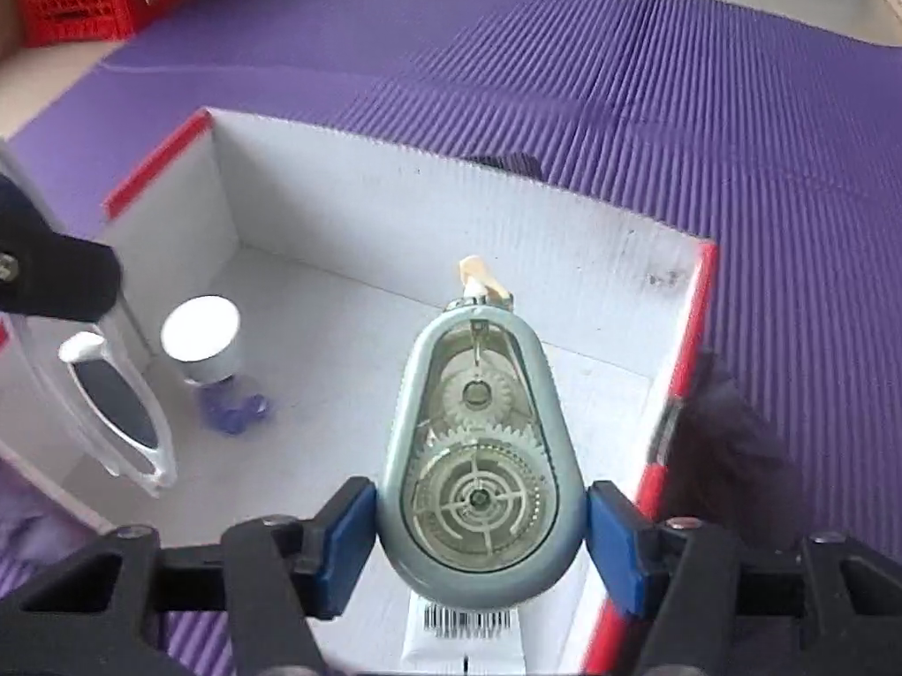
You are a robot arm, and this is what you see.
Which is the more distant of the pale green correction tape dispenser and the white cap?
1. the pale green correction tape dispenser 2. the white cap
2.
